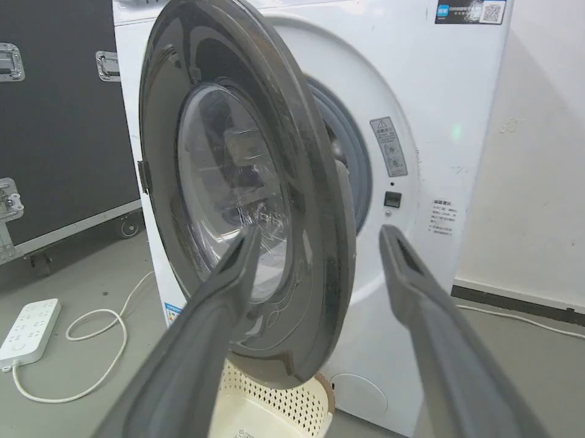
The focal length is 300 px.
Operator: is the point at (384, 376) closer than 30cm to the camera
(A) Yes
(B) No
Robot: B
